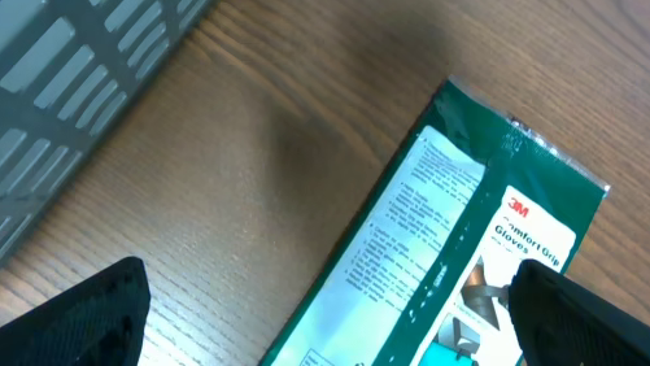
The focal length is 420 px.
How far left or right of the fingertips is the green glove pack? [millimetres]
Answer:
Around 105 millimeters to the right.
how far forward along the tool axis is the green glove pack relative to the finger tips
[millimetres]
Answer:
About 161 millimeters, forward only.
